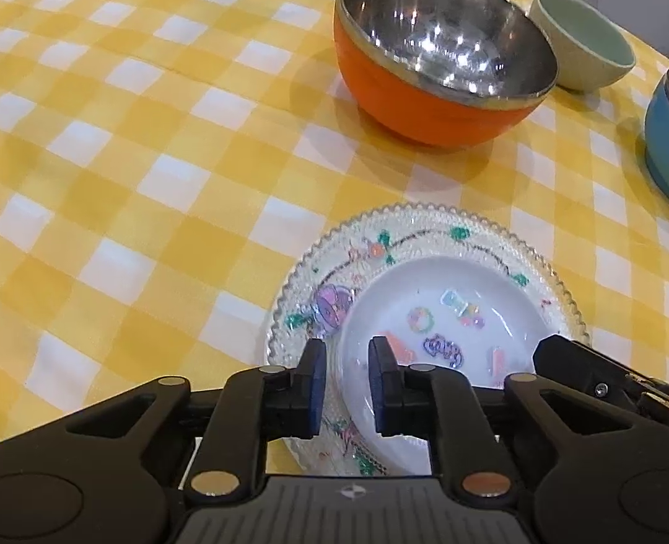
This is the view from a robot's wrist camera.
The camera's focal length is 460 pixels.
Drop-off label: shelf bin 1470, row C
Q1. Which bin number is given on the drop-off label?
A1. The drop-off label gives bin number 1470.

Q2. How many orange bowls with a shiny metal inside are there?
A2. There is one orange bowl with a shiny metal inside.

Q3. Please tell me the depth of the surface at [383, 222] as seen from the camera. [centimetres] Round it.
A3. 21

Q4. From this vantage point, how far off is the surface at [356, 122] in centimetres? Round it.
A4. 26

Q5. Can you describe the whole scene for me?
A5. A table is covered with a yellow and white checked cloth, and a clear plate with a beaded rim and floral decoration sits on it with a smaller white dish on top. Behind the plate are an orange bowl with a metallic inside, a pale green bowl and part of a blue item at the right edge. The dark jaws of a gripper are in the foreground.

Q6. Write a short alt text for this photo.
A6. A black robot gripper reaches over a decorated glass plate and a small white dish on a checked tablecloth.

